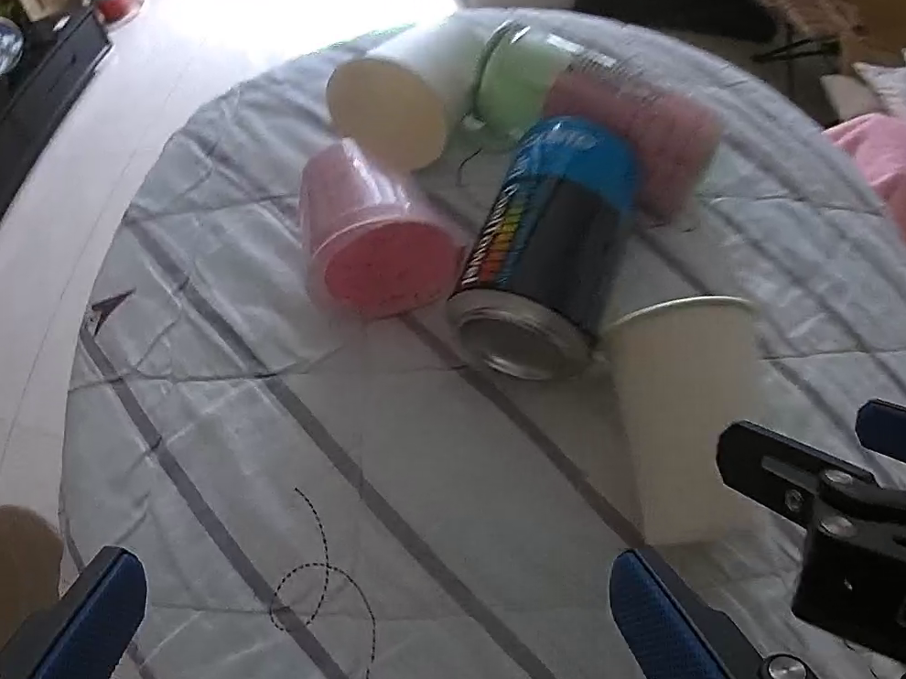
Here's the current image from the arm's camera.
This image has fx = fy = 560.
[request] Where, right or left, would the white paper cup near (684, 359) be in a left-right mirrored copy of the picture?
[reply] left
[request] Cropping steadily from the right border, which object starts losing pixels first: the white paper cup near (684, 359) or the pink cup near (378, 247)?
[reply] the white paper cup
